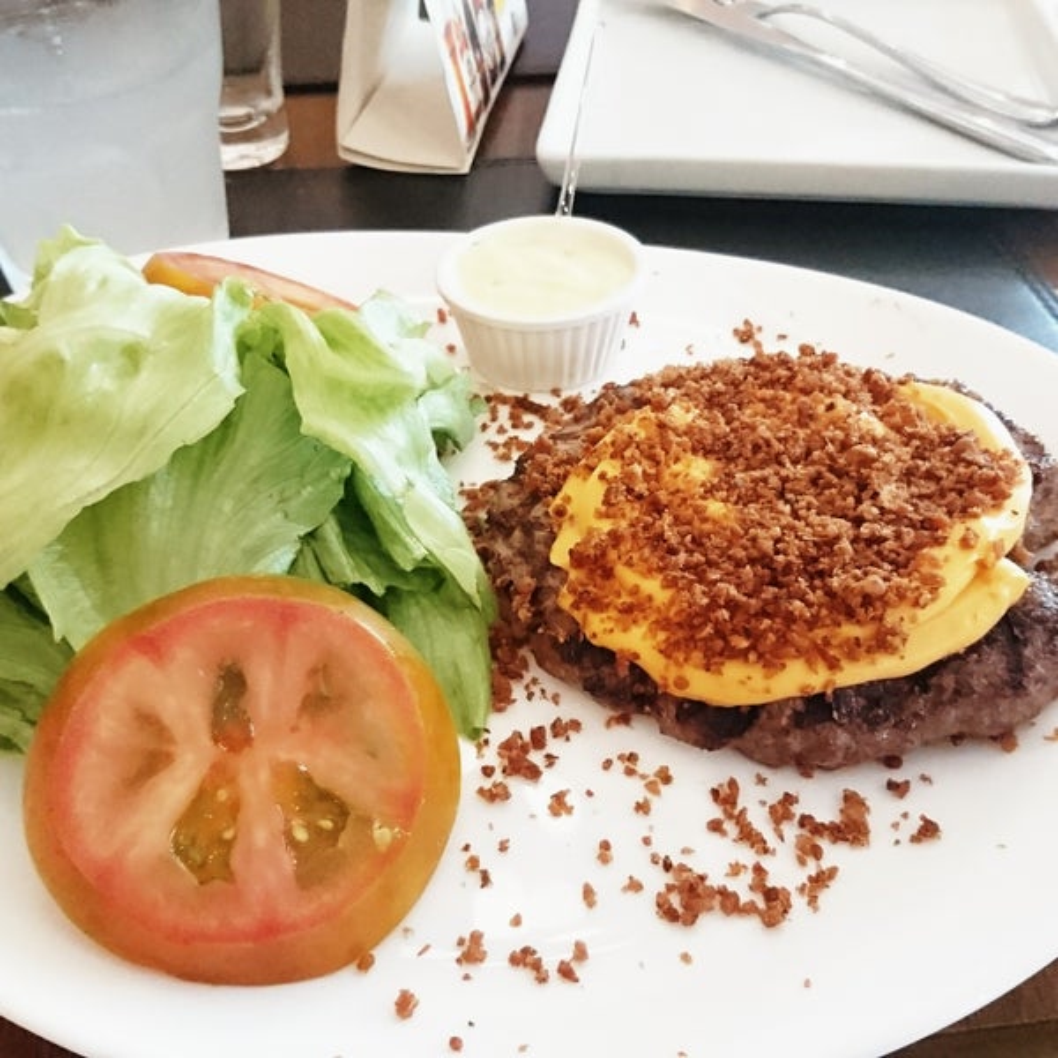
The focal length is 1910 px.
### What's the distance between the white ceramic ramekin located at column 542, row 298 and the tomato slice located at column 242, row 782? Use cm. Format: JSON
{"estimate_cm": 18.0}

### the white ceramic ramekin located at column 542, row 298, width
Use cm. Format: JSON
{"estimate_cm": 5.0}

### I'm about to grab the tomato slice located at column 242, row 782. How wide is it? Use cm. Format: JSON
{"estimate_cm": 7.8}

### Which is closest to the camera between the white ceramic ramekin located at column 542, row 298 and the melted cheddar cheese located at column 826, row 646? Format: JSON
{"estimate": "melted cheddar cheese"}

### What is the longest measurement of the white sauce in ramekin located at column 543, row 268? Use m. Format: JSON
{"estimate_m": 0.047}

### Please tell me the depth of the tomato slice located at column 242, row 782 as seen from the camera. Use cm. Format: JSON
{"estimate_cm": 36.6}

